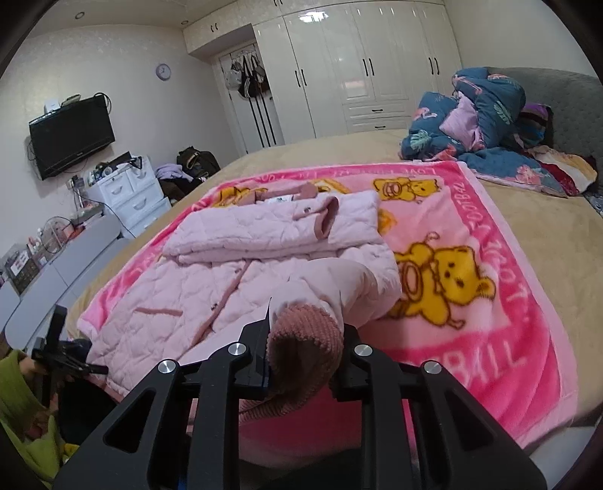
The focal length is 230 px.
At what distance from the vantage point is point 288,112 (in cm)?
247.0

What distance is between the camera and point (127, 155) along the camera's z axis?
1.42 metres

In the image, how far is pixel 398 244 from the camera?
0.41 m

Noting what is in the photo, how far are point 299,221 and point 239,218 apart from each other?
152mm

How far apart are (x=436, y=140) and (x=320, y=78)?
207.2 cm

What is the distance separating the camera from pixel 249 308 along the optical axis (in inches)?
12.82

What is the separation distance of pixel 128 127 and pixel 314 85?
207.2cm

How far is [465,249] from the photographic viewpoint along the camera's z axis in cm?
34.0

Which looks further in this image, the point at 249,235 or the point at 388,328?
the point at 249,235

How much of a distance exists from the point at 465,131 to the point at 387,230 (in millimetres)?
740

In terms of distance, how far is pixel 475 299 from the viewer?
24.7 centimetres

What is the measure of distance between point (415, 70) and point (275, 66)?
5.360ft

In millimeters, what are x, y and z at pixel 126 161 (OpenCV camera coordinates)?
(-1374, -684, 1363)

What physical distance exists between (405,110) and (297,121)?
1.31 meters

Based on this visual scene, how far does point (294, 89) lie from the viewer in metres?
2.27

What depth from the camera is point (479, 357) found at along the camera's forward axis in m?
0.18

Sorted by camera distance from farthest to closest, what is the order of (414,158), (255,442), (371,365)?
1. (414,158)
2. (255,442)
3. (371,365)

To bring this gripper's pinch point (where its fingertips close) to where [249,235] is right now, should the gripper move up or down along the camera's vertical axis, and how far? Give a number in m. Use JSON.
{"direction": "up", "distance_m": 0.061}

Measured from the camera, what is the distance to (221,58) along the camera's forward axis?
8.353 ft

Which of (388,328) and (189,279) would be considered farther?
(189,279)

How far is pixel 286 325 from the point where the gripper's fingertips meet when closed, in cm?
5.6

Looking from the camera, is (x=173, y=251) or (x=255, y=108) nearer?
(x=173, y=251)

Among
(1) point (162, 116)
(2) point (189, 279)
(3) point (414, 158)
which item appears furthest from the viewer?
(1) point (162, 116)

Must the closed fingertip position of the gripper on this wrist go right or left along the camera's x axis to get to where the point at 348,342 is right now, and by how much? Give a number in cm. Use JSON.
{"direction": "right", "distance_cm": 1.7}

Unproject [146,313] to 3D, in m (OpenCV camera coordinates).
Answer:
(-0.290, 0.124, 0.354)

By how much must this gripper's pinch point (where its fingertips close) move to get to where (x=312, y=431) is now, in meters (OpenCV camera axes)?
(0.012, 0.155, 0.056)

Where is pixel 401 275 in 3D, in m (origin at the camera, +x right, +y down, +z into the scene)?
(0.166, 0.046, 0.352)
